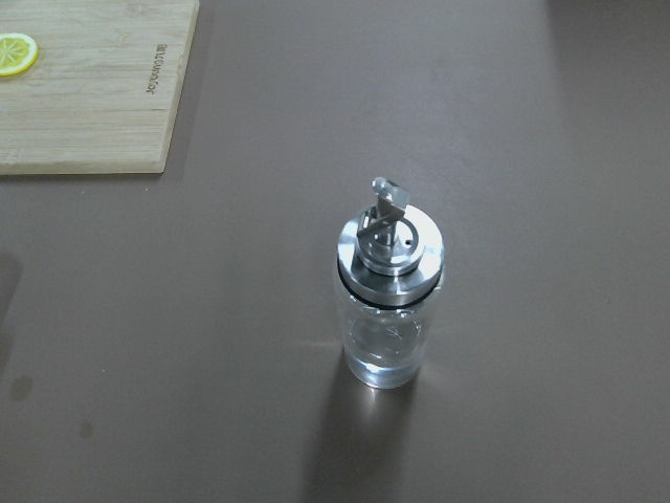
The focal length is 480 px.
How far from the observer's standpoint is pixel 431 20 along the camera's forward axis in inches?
21.19

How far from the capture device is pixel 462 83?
19.51 inches

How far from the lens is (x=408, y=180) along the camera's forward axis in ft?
1.462

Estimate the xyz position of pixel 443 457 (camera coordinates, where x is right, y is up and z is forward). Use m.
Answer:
(0.075, -0.145, 0.340)

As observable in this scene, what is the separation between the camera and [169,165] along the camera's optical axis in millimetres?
465

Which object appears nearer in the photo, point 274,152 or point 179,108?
point 274,152

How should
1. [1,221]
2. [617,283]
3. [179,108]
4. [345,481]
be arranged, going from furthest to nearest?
[179,108]
[1,221]
[617,283]
[345,481]

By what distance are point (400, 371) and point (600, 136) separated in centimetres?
30.8

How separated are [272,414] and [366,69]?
355 millimetres

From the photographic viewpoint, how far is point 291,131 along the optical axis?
0.478 meters

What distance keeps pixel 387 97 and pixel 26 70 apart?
0.380m

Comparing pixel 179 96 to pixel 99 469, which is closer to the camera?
pixel 99 469

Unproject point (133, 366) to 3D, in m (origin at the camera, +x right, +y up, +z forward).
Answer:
(-0.159, -0.091, 0.379)

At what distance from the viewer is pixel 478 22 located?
21.02 inches

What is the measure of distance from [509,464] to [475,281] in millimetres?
138

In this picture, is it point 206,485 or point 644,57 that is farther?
point 644,57

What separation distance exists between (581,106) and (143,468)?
49.8cm

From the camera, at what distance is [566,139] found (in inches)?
18.04

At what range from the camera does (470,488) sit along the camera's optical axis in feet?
1.083

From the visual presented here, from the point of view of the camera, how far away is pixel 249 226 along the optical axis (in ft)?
1.414

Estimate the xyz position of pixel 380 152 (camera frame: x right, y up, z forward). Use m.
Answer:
(0.042, 0.093, 0.462)

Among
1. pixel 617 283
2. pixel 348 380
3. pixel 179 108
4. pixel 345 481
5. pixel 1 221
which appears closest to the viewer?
pixel 345 481

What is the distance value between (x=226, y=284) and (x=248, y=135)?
158 mm
